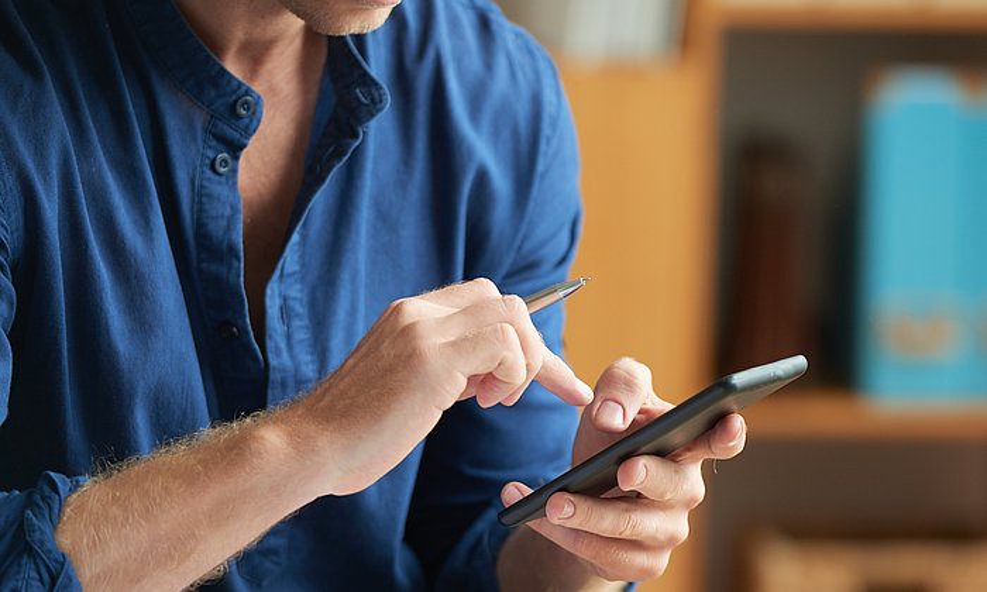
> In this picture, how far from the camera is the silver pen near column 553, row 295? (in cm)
104.2 cm or so.
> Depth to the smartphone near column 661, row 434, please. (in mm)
Approximately 988 mm.
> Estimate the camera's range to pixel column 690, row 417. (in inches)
That's 38.2 in.
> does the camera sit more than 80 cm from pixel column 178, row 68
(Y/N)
Y
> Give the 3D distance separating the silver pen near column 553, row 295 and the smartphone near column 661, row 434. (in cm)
The distance is about 9.3 cm.
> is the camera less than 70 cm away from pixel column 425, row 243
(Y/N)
N
